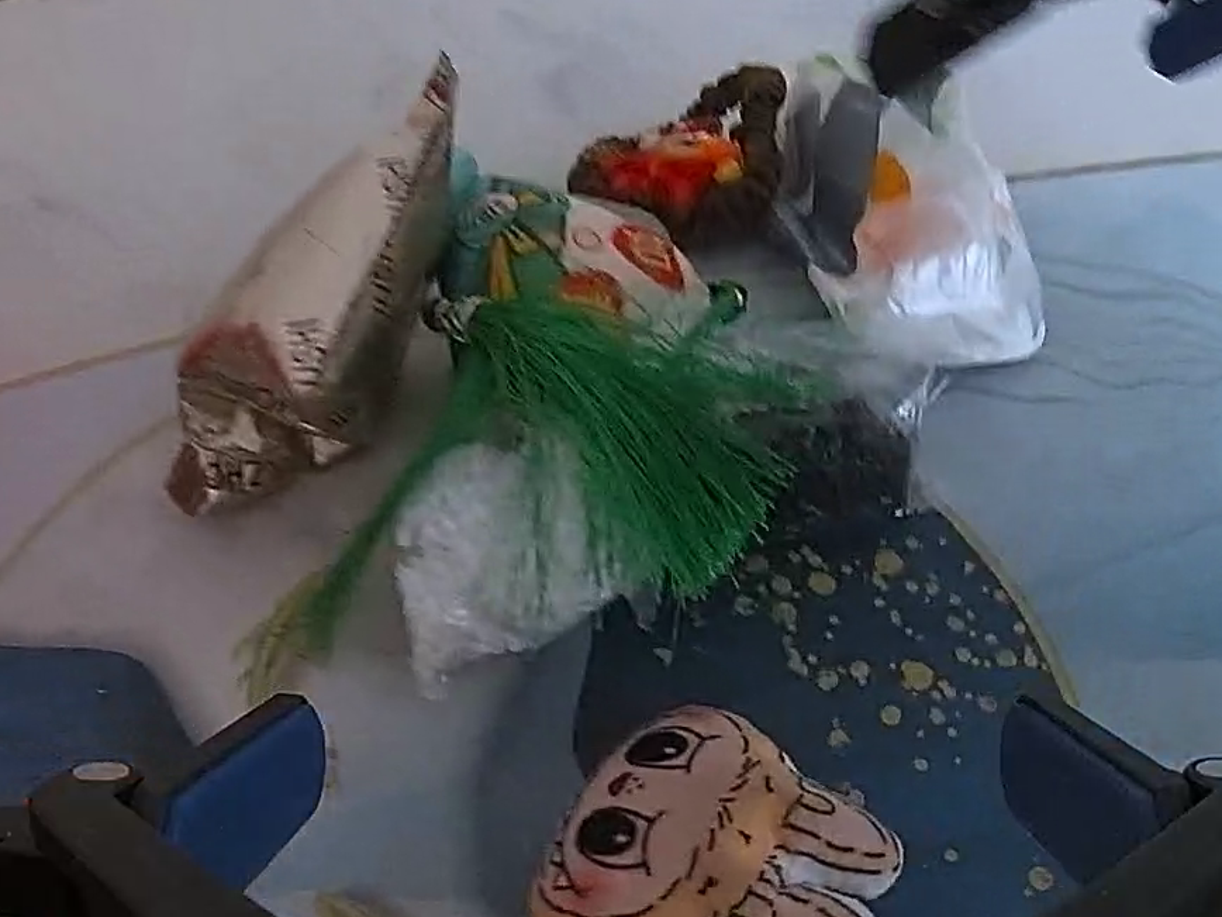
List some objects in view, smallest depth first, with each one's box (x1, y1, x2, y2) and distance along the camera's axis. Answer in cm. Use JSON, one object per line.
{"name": "brown snack bag", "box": [166, 56, 458, 516], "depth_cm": 18.8}
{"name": "green tassel", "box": [242, 297, 817, 699], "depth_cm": 20.2}
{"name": "clear plastic bag", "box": [788, 58, 1045, 368], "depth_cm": 24.3}
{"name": "brown braided hair tie", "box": [566, 65, 788, 252], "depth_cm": 30.9}

